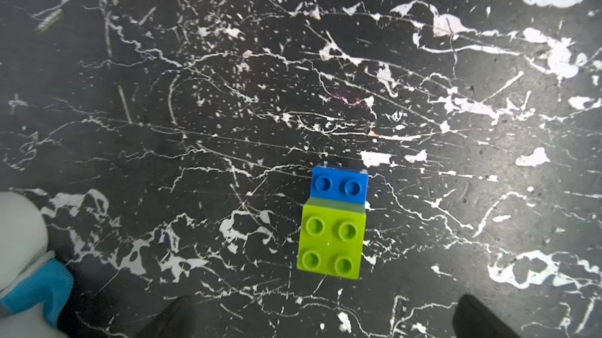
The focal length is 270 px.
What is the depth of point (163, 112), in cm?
20.1
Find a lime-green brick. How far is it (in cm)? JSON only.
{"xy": [334, 220], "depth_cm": 13.5}
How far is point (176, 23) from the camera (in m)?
0.194
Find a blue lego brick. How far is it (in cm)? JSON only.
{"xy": [339, 184], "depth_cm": 15.1}
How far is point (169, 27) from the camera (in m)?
0.195
